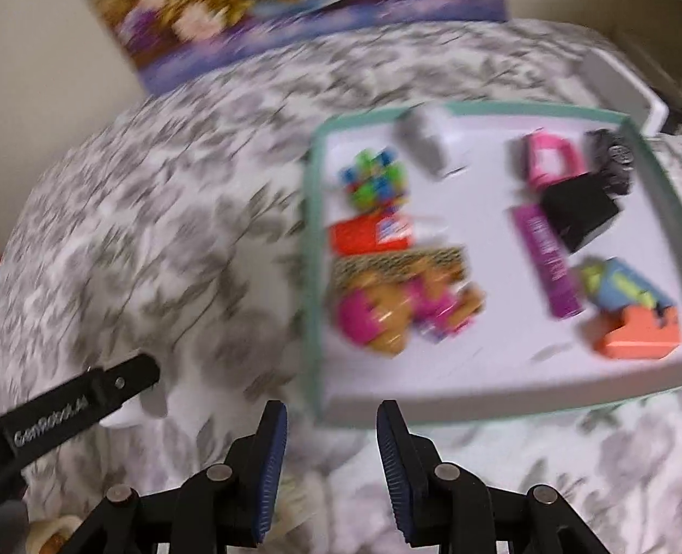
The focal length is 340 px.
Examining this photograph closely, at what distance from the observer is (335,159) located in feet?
0.88

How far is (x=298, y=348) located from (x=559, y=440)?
175mm

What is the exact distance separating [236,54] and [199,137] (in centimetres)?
19.5

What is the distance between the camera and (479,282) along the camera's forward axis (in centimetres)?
19.8

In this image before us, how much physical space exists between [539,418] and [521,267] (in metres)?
0.09

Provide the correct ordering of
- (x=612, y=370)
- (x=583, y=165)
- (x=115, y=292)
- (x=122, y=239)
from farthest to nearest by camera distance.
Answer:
(x=122, y=239) → (x=115, y=292) → (x=583, y=165) → (x=612, y=370)

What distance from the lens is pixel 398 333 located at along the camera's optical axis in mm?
165

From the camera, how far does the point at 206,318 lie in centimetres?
24.0

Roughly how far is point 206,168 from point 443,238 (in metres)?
0.25

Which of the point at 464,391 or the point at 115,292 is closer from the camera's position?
the point at 464,391

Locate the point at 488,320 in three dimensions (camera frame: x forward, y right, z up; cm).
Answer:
(18.7, 8.9, -2.4)

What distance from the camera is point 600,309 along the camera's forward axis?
16.9 cm

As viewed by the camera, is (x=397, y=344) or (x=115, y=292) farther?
(x=115, y=292)

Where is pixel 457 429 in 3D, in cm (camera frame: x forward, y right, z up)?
(16.6, 6.7, -8.3)

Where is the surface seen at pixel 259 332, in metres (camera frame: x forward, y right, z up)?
(0.224, -0.056, -0.037)

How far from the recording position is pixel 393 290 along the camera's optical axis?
0.563 feet

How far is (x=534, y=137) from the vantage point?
0.21 m

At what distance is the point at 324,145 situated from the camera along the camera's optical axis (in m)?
0.26

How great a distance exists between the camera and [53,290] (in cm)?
33.1

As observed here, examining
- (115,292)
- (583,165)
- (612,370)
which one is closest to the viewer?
(612,370)

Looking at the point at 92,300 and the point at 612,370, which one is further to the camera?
the point at 92,300

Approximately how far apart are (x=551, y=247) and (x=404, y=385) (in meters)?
0.13

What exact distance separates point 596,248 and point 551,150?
9.4 centimetres
